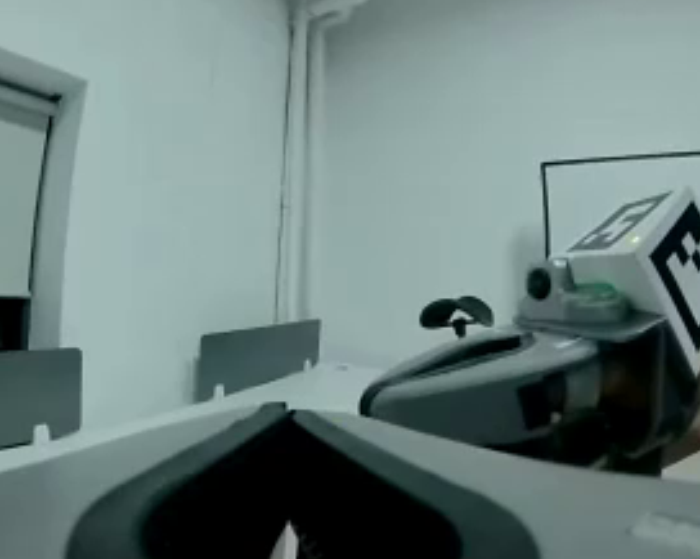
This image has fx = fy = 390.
What is the distance between the camera and the spot at pixel [238, 312]? [feet] A rough figure will do. Number only.

5

which is deeper the spot at pixel [63, 1] or the spot at pixel [315, 246]

spot at pixel [315, 246]

distance camera the spot at pixel [505, 161]
[feet] A rough figure will do. Number only.

6

Work out how far the spot at pixel [47, 68] is from the camera's viewpoint. [feet] A rough figure will do. Number only.

3

